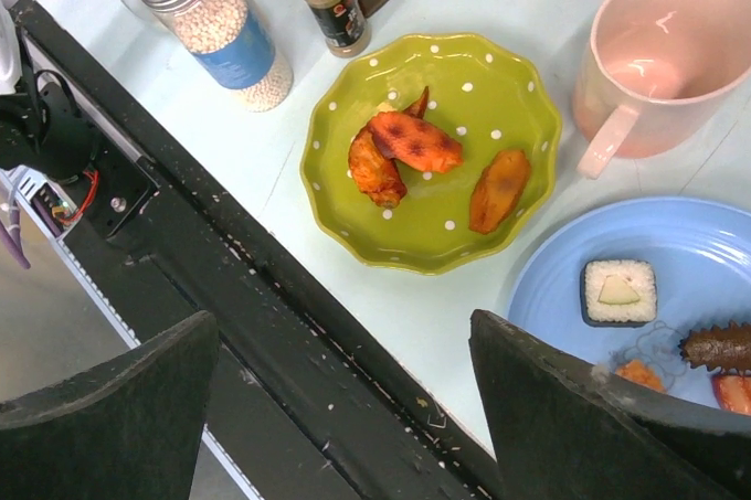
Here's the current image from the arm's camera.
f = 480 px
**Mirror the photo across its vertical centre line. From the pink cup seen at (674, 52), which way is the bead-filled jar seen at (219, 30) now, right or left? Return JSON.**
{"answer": "right"}

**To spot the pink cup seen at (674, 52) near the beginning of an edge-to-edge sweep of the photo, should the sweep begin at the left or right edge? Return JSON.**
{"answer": "right"}

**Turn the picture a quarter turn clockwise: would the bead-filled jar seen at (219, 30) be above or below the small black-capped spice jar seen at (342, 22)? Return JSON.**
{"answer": "above"}

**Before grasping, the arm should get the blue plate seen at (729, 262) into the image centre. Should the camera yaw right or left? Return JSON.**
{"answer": "right"}

